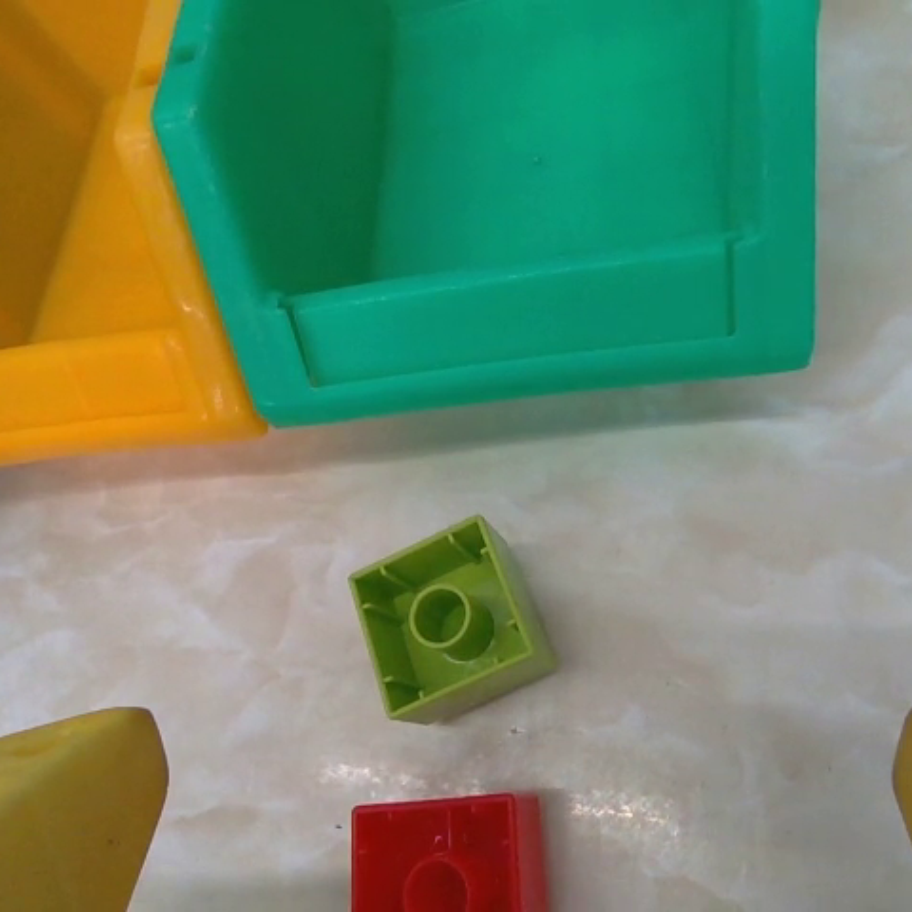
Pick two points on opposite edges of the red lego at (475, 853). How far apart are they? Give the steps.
Actual size ≈ 3.5 cm
Edge pixels: (352, 853), (542, 853)
Size in pixels = 542 - 352 = 190 px
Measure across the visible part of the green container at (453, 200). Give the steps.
Actual size ≈ 12.0 cm
Edge pixels: (187, 212), (814, 212)
Size in pixels = 814 - 187 = 627 px
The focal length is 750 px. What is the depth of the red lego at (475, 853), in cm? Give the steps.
Depth = focal length * actual size / size in pixels = 750 * 3.5 / 190 = 13.8 cm
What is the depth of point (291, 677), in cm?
17.8
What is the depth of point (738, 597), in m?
0.159
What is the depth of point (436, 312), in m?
0.154
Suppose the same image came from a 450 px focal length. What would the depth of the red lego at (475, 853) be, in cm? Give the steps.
Depth = focal length * actual size / size in pixels = 450 * 3.5 / 190 = 8.3 cm
